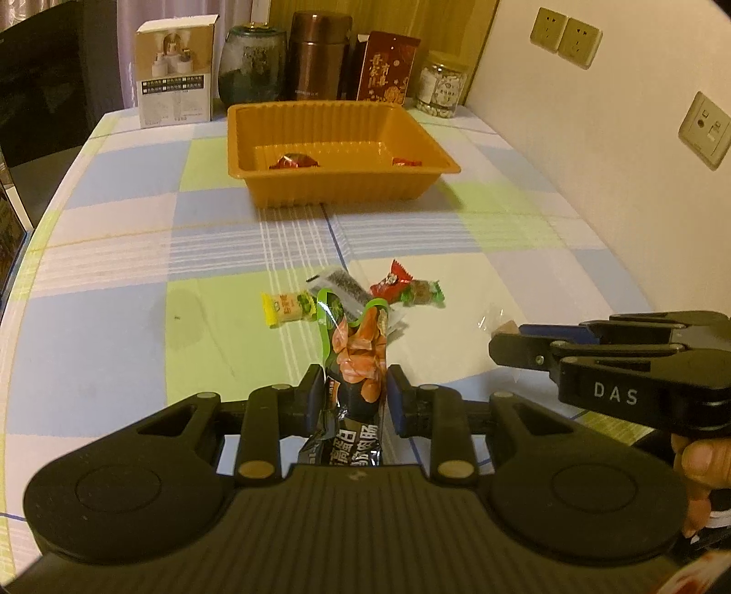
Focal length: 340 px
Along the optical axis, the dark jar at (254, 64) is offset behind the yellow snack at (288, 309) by 18.0 centimetres.
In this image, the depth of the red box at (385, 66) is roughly 55.1 centimetres.
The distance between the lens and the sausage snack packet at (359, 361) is 14.7 centimetres.
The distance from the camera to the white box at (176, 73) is 40.9 centimetres.
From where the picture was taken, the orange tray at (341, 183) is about 36.8 centimetres away.
